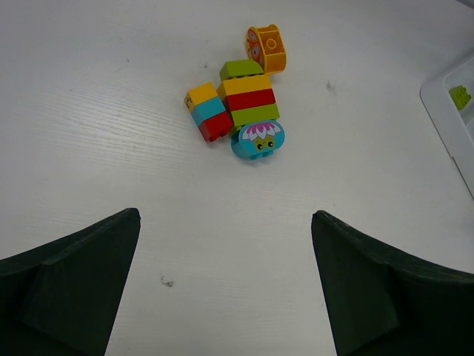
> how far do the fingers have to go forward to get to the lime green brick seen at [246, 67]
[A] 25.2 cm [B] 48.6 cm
[A]
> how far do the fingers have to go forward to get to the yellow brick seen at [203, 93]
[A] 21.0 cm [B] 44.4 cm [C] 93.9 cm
[A]
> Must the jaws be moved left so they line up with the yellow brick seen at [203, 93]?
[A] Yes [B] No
[A]
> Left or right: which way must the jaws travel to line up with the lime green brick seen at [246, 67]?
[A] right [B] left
[A]
